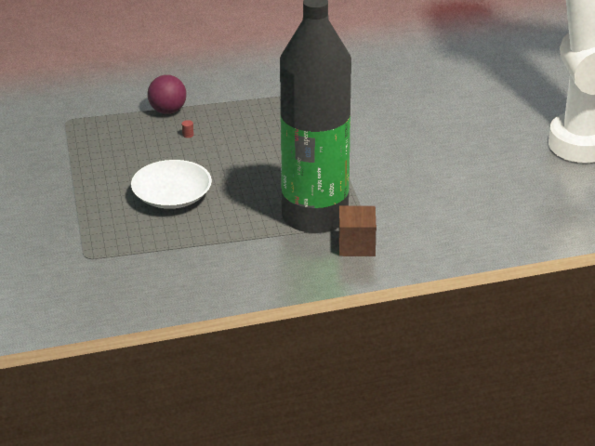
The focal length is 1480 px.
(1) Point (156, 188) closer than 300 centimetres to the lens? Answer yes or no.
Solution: yes
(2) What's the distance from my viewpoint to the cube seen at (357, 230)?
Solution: From where the picture was taken, the cube seen at (357, 230) is about 185 centimetres away.
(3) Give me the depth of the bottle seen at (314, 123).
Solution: Measured from the camera, the bottle seen at (314, 123) is 181 centimetres away.
